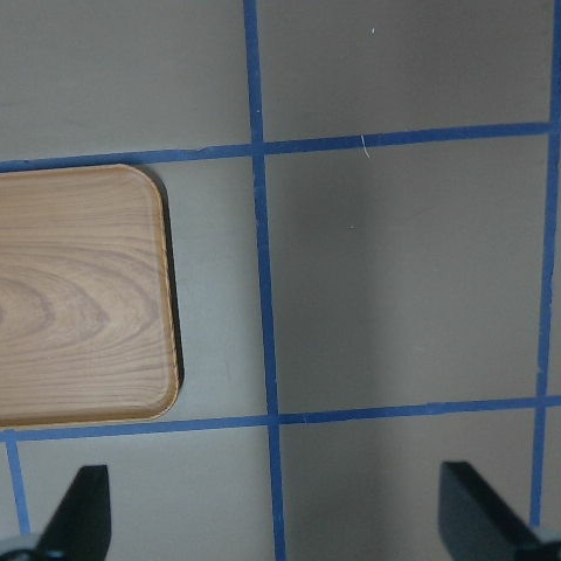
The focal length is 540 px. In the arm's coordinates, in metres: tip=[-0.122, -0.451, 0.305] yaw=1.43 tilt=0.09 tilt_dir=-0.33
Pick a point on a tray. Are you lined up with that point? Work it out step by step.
Tray: at (11, 292)
Where the gripper would land: (249, 279)
Error right in the image: about -0.206 m
Error up in the image: about -0.010 m
Image right, in the arm's axes = (cos(yaw), sin(yaw)) = (cos(1.43), sin(1.43)) = (0.140, 0.990)
Image up, in the arm's axes = (-sin(yaw), cos(yaw)) = (-0.990, 0.140)
Move = error right * image right + error up * image up = -0.206 * (0.140, 0.990) + (-0.010) * (-0.990, 0.140) = (-0.019, -0.205) m
Goal = tip + move = (-0.122, -0.451) + (-0.019, -0.205) = (-0.141, -0.656) m
Length of the move = sqrt((-0.019)^2 + (-0.205)^2) = 0.206 m
Lined up (within 0.02 m)? 0.206 >= 0.02, so no
